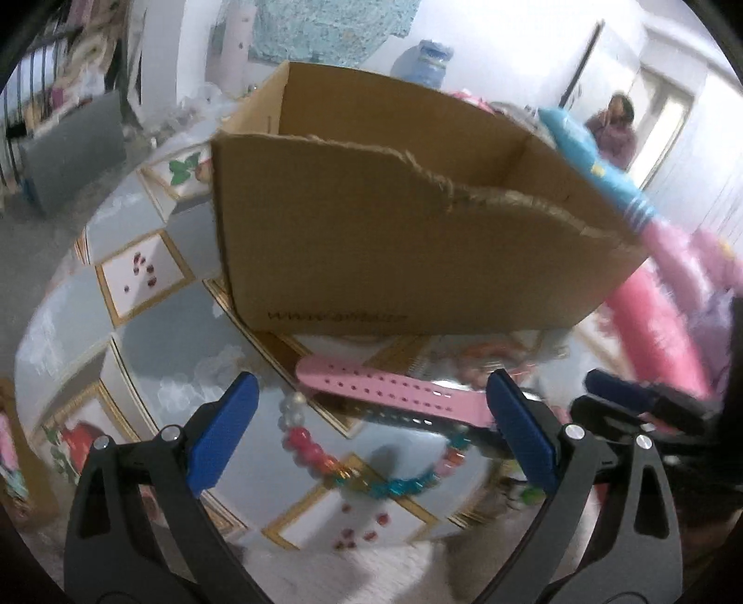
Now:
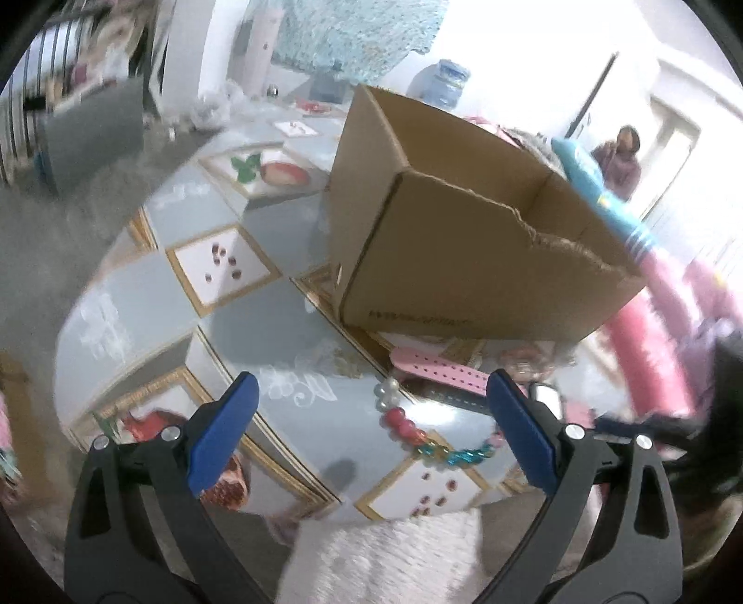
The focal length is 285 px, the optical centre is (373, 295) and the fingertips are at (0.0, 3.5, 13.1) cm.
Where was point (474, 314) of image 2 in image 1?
[410, 306]
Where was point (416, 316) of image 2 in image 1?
[326, 313]
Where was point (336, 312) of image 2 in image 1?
[237, 316]
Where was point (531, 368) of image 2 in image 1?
[503, 367]
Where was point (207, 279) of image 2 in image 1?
[125, 290]
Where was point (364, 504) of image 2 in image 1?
[273, 533]
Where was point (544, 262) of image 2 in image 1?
[492, 230]
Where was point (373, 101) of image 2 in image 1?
[278, 71]
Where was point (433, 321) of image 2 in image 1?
[352, 319]
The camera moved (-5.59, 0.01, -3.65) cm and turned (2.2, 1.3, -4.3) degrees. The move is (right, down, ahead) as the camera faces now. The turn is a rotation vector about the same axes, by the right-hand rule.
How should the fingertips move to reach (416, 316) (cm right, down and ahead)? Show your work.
Same point in image 1: (326, 313)
Lens distortion: small
Without the rotation = (326, 313) rotated by (-2.2, -1.3, 4.3) degrees = (318, 320)
Shift in x = 318 - 416 = -98 px
Pixels from centre = 318 - 373 = -55 px
Depth = (focal length * move right - pixels from centre * move ahead) / shift = (285 * (-5.59) - (-55) * (-3.65)) / (-98) = (-1593.15 - 200.75) / (-98) = -1793.9 / (-98) = 18.3 cm
Right of the camera = (x - centre x) * depth / focal length = (416 - 373) * 18.3 / 285 = 2.8 cm
Down from the camera = (y - centre y) * depth / focal length = (316 - 295) * 18.3 / 285 = 1.3 cm
From the fingertips = (right, down, depth) - fingertips = (2.8, 1.3, 18.3) - (0.0, 3.5, 13.1) = (2.8, -2.2, 5.2) cm
Would closing now pinch that exact spot? no
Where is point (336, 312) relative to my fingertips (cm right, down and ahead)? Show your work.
Same point in image 1: (237, 316)
Lens distortion: too large to triangulate
Estimated depth ≈ 18.1 cm
Right of the camera = (x - centre x) * depth / focal length = (336 - 373) * 18.1 / 285 = -2.3 cm
Down from the camera = (y - centre y) * depth / focal length = (312 - 295) * 18.1 / 285 = 1.1 cm
From the fingertips = (right, down, depth) - fingertips = (-2.3, 1.1, 18.1) - (0.0, 3.5, 13.1) = (-2.3, -2.4, 5.0) cm
Would closing now pinch that exact spot? no
